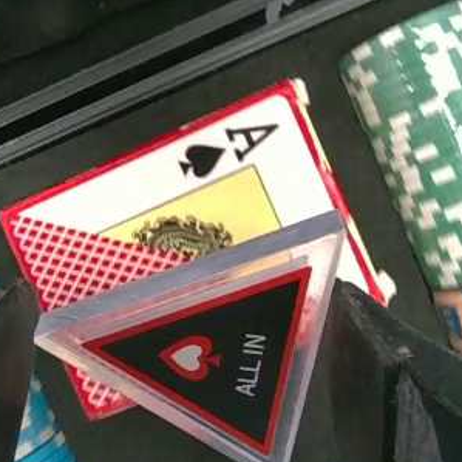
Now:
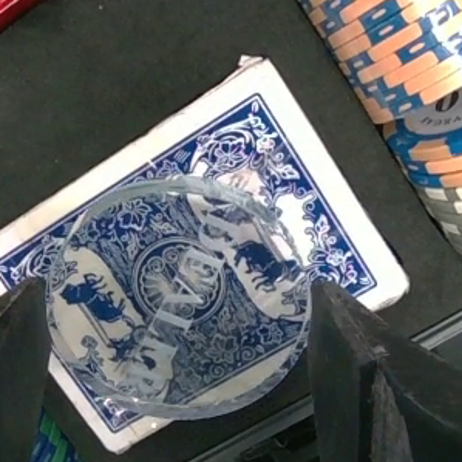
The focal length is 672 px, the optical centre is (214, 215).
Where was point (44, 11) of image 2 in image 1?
hidden
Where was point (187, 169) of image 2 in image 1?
out of view
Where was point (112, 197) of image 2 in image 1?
out of view
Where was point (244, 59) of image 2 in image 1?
hidden
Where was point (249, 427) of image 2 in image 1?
out of view
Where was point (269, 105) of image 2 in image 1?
out of view
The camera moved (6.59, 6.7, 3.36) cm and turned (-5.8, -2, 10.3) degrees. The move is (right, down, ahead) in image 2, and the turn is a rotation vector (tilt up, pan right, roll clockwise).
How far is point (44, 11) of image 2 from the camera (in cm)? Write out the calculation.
Same point in image 1: hidden, so can't triangulate
Depth ≈ 15.9 cm
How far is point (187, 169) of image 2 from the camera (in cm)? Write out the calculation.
Same point in image 1: out of view, so can't triangulate
Depth ≈ 15.8 cm
